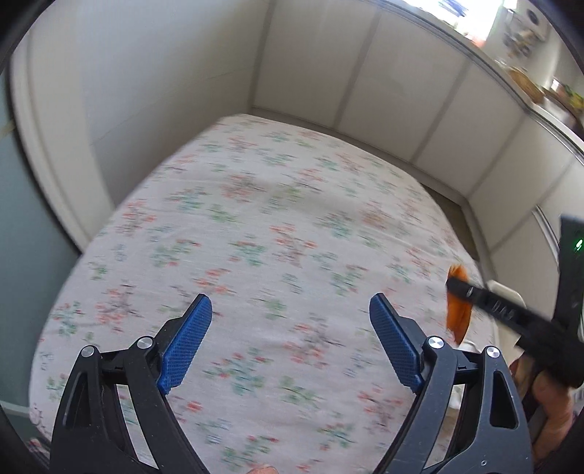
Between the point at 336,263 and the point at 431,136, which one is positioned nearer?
the point at 336,263

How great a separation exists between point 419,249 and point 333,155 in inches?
8.77

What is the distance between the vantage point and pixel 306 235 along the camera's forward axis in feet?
0.916

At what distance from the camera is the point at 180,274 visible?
0.688 feet

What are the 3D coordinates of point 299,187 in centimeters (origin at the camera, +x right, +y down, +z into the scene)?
(1.1, -7.2, 31.3)

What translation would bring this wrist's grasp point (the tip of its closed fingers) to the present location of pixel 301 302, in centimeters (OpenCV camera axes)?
(1.0, 3.0, 9.5)

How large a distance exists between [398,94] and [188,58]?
76.6 cm

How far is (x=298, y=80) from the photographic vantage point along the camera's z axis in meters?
0.764

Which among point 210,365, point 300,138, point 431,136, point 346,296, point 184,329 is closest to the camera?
point 184,329

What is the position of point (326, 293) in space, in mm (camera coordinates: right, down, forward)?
(38, 60, 238)

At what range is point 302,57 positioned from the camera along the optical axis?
2.229ft

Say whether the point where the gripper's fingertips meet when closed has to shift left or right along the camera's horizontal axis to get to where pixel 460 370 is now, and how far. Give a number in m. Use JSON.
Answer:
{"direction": "right", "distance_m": 0.061}

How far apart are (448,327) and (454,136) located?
96.7cm

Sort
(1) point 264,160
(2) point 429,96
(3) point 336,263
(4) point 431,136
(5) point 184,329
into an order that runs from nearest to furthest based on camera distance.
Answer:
(5) point 184,329, (3) point 336,263, (1) point 264,160, (2) point 429,96, (4) point 431,136

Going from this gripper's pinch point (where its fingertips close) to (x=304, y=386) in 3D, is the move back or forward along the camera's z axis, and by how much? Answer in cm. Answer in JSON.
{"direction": "forward", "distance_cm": 4.3}

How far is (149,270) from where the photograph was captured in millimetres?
201

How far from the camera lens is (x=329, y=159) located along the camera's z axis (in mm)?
377

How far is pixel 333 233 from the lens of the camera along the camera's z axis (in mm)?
292

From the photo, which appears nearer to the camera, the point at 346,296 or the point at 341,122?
the point at 346,296

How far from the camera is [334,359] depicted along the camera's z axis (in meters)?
0.195

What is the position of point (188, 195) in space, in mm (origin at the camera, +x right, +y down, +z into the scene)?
(-136, -57, 271)

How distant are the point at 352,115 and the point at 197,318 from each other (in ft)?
3.211

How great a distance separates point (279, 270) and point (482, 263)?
1.033m

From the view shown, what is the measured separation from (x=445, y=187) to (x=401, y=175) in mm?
778

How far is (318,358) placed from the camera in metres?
0.192

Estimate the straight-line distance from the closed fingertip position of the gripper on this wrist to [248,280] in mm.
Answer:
105
